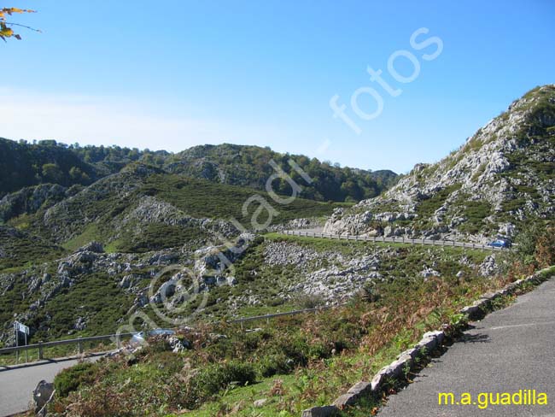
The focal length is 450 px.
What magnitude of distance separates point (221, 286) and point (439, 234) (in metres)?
20.4

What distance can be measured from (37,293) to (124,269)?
834 cm

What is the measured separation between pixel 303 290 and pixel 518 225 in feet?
62.0

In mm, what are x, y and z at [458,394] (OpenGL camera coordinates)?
(2570, -2643, -6387)

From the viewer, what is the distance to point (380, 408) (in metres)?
6.20

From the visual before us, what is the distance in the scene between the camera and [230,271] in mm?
43062

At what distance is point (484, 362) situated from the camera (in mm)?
7457

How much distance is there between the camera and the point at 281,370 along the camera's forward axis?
10898 mm

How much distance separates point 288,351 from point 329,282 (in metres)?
23.7

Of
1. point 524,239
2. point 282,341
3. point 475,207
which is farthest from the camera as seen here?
point 475,207

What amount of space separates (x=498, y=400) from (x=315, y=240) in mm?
40988

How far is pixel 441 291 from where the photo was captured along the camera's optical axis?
41.5ft

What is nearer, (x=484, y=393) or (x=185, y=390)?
(x=484, y=393)

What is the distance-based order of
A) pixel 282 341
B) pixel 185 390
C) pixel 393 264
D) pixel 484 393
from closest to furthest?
pixel 484 393, pixel 185 390, pixel 282 341, pixel 393 264

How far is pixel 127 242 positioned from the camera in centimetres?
6531

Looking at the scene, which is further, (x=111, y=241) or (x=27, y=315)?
(x=111, y=241)

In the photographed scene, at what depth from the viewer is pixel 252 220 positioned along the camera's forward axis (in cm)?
7931

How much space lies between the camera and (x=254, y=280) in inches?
1591

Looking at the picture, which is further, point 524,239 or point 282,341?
point 524,239

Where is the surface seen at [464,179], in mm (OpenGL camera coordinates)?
(21535, 3385, -51562)

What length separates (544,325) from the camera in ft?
30.0

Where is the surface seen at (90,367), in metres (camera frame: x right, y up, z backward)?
(-5.64, -4.81, -13.56)

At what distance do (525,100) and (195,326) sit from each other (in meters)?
60.3
